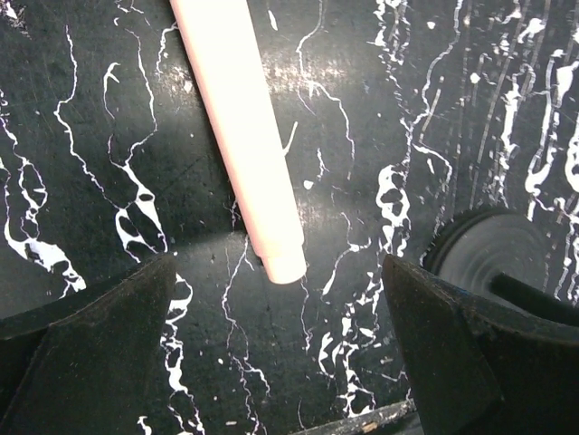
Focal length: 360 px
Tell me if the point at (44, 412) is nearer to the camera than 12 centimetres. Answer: yes
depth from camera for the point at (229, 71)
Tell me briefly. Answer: Seen from the camera, the point at (229, 71) lies at a depth of 16.6 centimetres.
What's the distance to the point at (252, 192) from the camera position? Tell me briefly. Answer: The point at (252, 192) lies at roughly 18.8 centimetres from the camera.
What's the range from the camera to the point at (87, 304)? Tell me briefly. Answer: From the viewpoint of this photo, the point at (87, 304) is 8.9 centimetres away.
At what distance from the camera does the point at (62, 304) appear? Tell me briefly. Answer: The point at (62, 304) is at a depth of 9.1 centimetres.
